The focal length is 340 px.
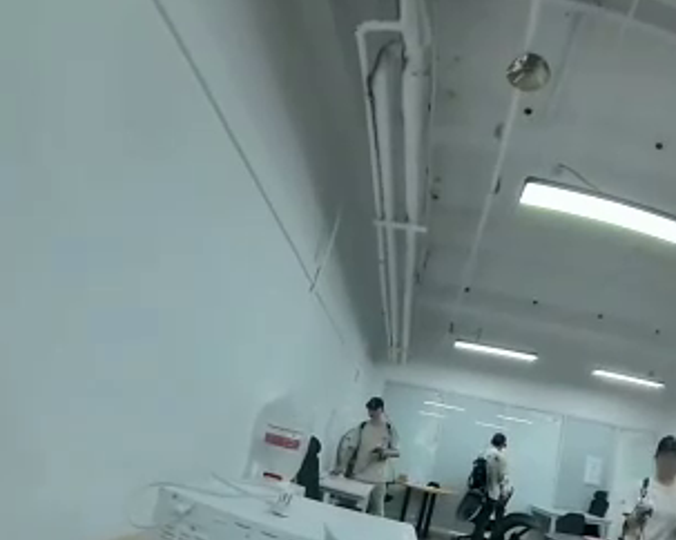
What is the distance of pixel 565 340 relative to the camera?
481.7 cm

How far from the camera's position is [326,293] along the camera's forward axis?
9.036 ft

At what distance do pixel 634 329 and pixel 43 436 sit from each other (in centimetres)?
632.8

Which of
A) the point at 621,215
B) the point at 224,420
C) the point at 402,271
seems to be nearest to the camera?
the point at 224,420

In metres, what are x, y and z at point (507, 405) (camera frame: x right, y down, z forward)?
(2.690, 1.970, 4.613)

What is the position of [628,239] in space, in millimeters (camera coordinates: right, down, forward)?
(3019, -528, 3035)

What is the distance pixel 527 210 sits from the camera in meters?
3.319

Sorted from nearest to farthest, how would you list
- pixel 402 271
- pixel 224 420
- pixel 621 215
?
pixel 224 420
pixel 621 215
pixel 402 271

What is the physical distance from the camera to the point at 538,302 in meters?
4.623

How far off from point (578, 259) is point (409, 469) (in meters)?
3.806

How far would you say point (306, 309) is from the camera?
2324 millimetres

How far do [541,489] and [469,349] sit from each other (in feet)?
8.370

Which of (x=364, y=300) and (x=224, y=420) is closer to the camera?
(x=224, y=420)

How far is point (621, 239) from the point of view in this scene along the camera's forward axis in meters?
3.075

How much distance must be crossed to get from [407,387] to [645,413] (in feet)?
13.527

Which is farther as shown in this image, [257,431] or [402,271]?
[402,271]

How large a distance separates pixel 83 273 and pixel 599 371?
6.151 meters

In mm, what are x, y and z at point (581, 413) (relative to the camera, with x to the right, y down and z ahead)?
(3894, 2009, 4272)

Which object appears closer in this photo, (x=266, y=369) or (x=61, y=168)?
(x=61, y=168)

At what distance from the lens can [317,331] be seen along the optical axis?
259.5 cm

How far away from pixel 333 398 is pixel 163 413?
252.1cm

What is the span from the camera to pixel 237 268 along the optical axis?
1472 millimetres

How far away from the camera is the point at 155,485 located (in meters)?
0.919
